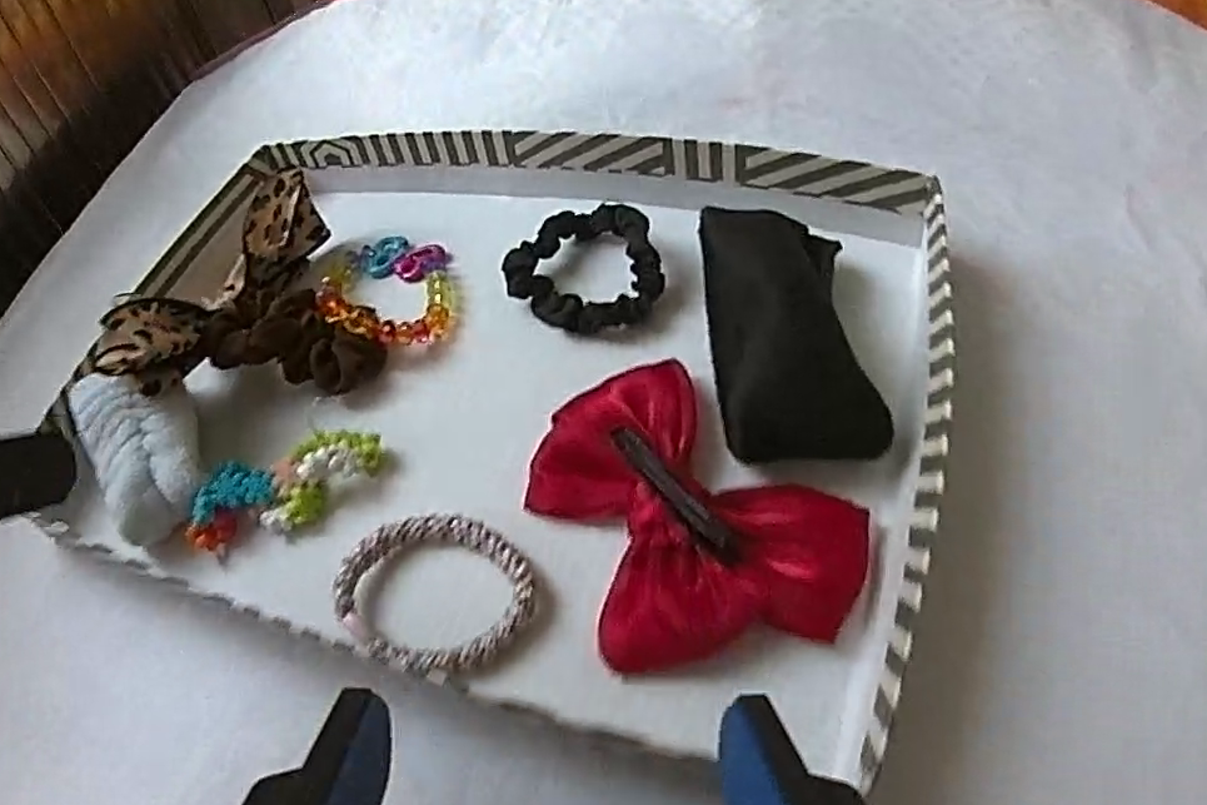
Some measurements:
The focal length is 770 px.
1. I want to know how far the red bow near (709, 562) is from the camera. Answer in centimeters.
21 centimeters
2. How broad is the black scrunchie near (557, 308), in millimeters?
59 millimeters
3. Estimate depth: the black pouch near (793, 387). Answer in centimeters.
21 centimeters
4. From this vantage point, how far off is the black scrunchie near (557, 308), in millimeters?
277 millimeters
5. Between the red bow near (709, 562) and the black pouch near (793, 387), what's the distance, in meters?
0.06 meters
